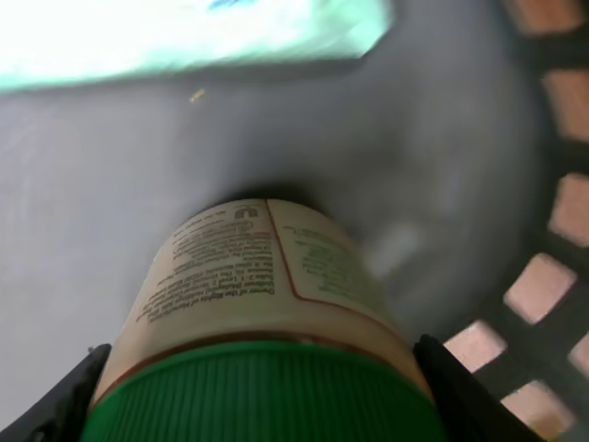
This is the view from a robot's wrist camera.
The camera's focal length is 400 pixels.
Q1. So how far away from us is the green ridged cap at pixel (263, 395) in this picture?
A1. About 5.6 centimetres.

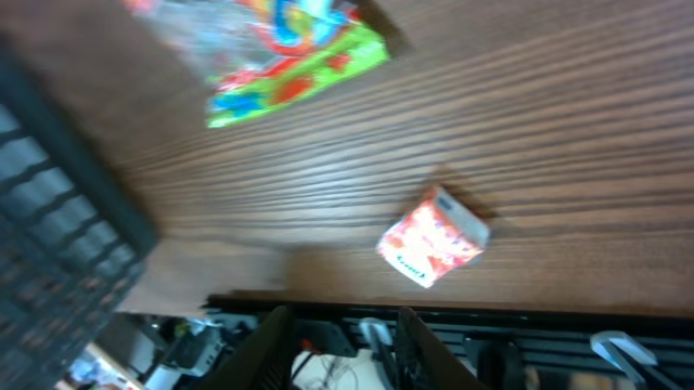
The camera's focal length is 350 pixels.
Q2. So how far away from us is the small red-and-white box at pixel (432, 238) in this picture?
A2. About 25.2 centimetres.

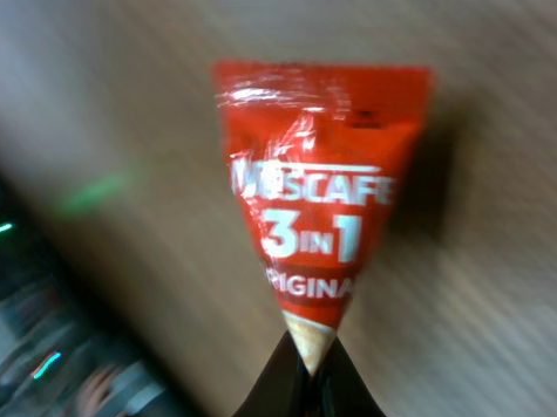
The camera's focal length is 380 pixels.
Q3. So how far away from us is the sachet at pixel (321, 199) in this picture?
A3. About 6.5 centimetres.

